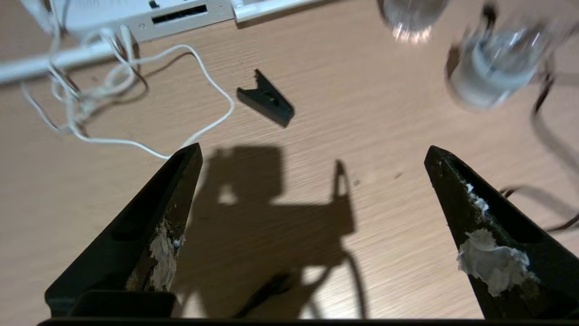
Question: Does the point at 396,174 appear deeper in the image than the point at 190,298? (Y/N)
Answer: Y.

Question: Estimate the distance that separates the point at 288,194 and the point at 190,298.
Answer: 4 inches.

Question: Quick check: how far is the point at 466,54 from the point at 396,174?
Answer: 6 inches.

